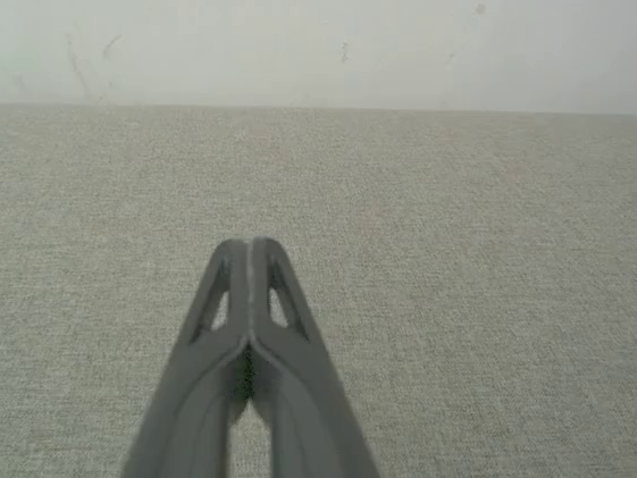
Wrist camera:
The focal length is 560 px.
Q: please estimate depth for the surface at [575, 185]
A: From the viewpoint of this photo, the surface at [575, 185] is 34.3 centimeters away.
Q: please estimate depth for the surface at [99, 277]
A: From the viewpoint of this photo, the surface at [99, 277] is 24.3 centimeters away.
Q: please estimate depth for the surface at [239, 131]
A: From the viewpoint of this photo, the surface at [239, 131] is 37.5 centimeters away.
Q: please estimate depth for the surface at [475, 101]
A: From the viewpoint of this photo, the surface at [475, 101] is 59.7 centimeters away.
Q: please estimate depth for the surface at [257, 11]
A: From the viewpoint of this photo, the surface at [257, 11] is 50.5 centimeters away.
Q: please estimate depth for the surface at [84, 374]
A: From the viewpoint of this photo, the surface at [84, 374] is 20.6 centimeters away.
